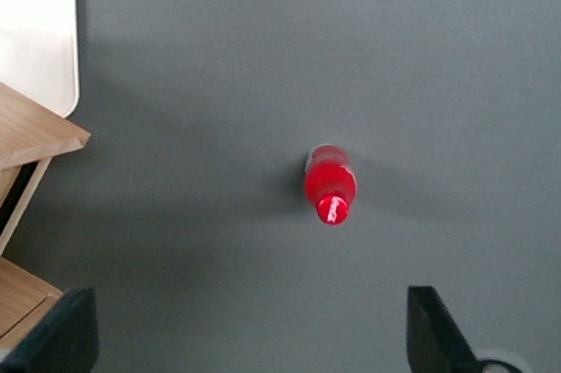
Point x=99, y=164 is 0.00 metres above the work surface.
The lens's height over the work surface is 0.63 metres.
